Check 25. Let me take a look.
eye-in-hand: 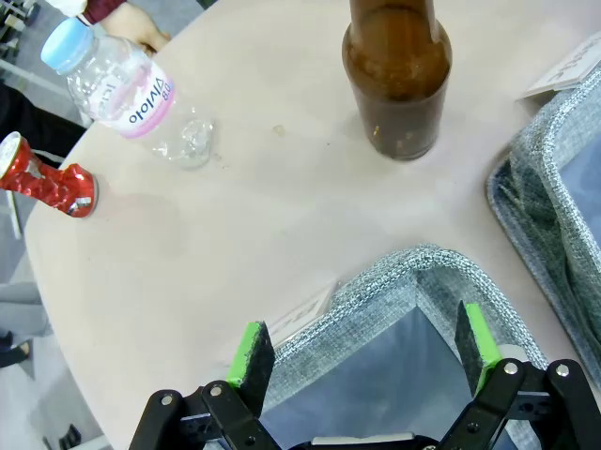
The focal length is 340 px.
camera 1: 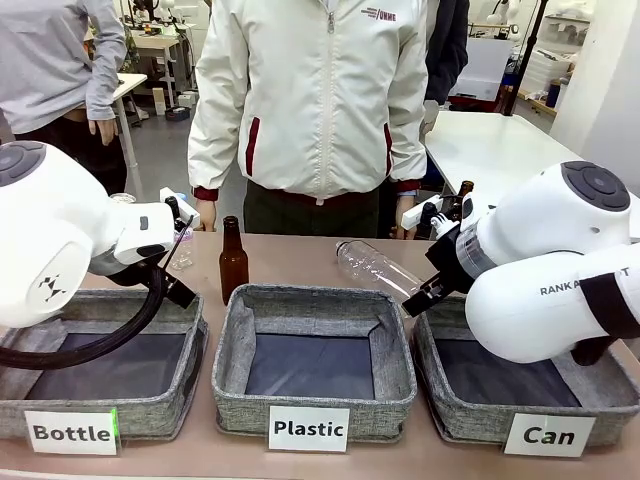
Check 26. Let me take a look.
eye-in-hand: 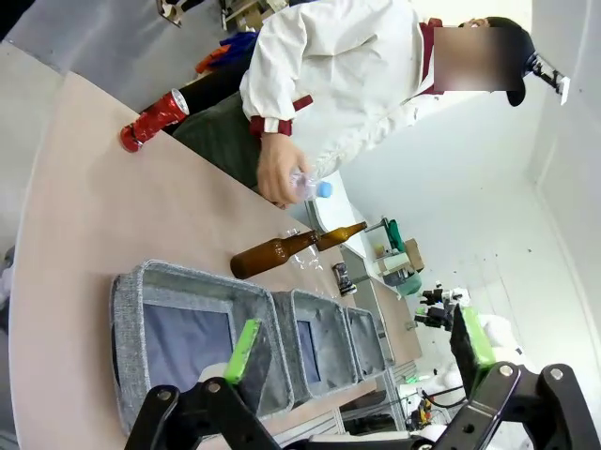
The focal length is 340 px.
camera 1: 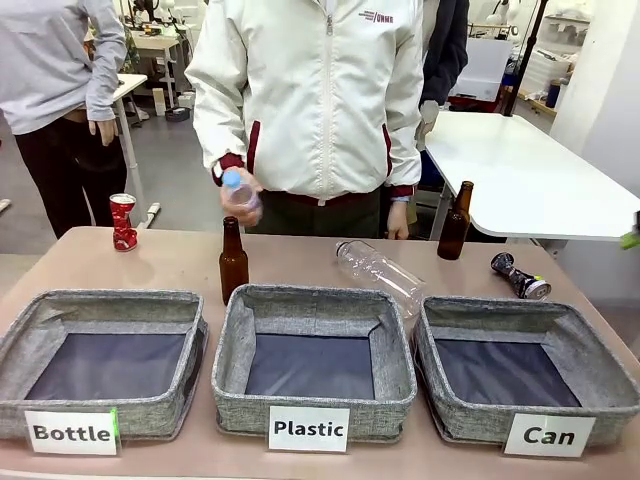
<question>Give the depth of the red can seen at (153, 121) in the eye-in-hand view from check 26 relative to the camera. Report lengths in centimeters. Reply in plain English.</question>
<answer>Depth: 50.0 centimetres.</answer>
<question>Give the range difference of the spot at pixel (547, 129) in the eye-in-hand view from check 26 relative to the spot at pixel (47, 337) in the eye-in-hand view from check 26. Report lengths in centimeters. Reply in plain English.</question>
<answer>Around 201.5 centimetres deeper.</answer>
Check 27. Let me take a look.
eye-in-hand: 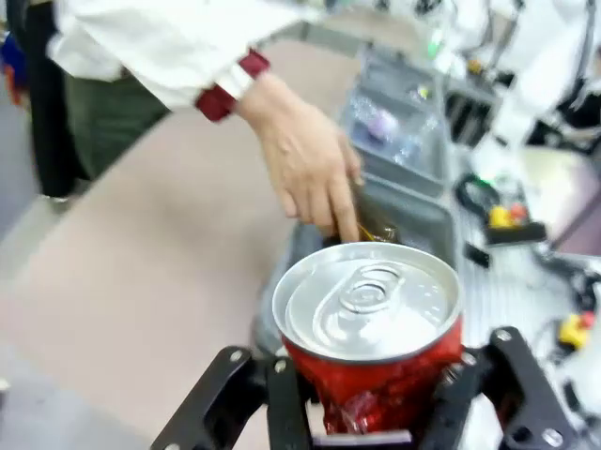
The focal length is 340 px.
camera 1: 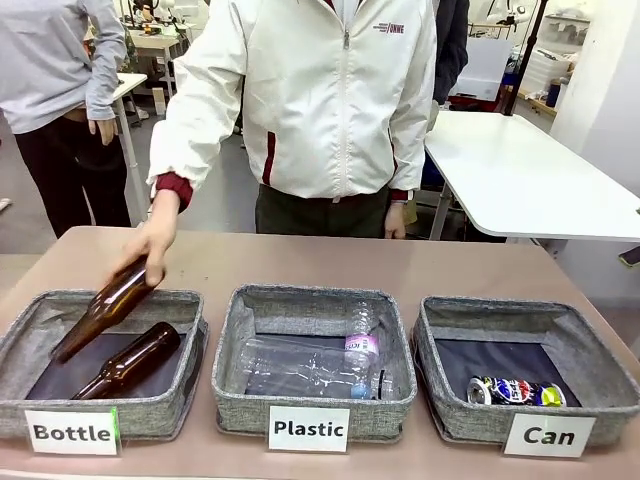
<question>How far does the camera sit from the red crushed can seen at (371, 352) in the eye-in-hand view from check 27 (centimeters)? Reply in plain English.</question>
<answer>Its depth is about 9.3 centimetres.</answer>
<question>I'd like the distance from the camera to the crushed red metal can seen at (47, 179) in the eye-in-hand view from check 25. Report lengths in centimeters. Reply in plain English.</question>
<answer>Estimated at 26.7 centimetres.</answer>
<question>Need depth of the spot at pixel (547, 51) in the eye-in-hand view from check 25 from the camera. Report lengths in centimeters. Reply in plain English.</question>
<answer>Depth: 21.1 centimetres.</answer>
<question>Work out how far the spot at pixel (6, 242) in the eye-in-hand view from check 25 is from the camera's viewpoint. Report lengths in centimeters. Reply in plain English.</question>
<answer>The spot at pixel (6, 242) in the eye-in-hand view from check 25 sits about 160.2 centimetres away.</answer>
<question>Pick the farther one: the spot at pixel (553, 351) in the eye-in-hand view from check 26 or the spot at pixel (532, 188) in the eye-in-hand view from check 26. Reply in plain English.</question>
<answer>The spot at pixel (532, 188) in the eye-in-hand view from check 26 is further.</answer>
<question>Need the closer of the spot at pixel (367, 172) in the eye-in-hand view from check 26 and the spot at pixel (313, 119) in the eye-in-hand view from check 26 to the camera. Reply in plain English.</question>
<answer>the spot at pixel (313, 119) in the eye-in-hand view from check 26</answer>
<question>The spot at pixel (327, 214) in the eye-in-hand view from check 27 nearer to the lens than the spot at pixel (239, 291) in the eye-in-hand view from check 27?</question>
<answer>yes</answer>
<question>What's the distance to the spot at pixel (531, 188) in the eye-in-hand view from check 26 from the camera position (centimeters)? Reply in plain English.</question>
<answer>Close to 299.3 centimetres.</answer>
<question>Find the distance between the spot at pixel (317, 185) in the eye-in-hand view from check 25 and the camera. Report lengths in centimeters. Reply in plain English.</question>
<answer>Looks like 25.8 centimetres.</answer>
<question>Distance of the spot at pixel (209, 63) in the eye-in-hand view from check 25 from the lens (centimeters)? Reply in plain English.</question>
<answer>The spot at pixel (209, 63) in the eye-in-hand view from check 25 sits about 30.1 centimetres away.</answer>
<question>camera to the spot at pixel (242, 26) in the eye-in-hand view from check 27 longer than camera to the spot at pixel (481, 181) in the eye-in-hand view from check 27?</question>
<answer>yes</answer>
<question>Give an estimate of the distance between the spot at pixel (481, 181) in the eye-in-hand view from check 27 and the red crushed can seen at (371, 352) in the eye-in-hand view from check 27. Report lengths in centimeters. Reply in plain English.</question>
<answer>It comes to 102.1 centimetres.</answer>
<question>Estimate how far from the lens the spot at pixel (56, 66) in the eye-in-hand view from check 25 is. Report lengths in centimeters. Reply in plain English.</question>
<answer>About 14.1 centimetres from the camera.</answer>
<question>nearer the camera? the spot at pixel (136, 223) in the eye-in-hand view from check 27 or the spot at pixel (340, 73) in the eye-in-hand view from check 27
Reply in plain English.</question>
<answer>That's the spot at pixel (136, 223) in the eye-in-hand view from check 27.</answer>
